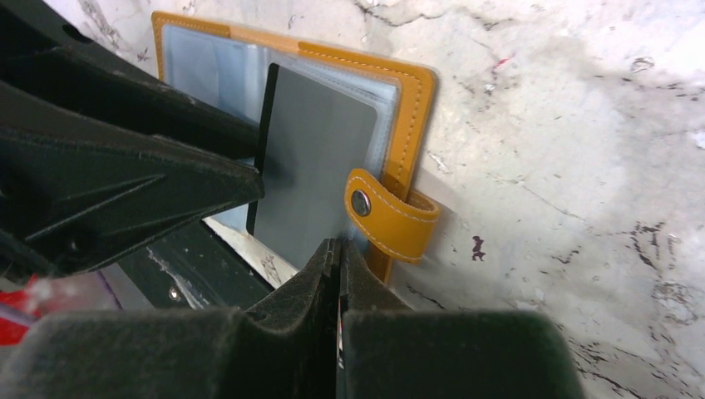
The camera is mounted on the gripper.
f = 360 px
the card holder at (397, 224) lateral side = Right.
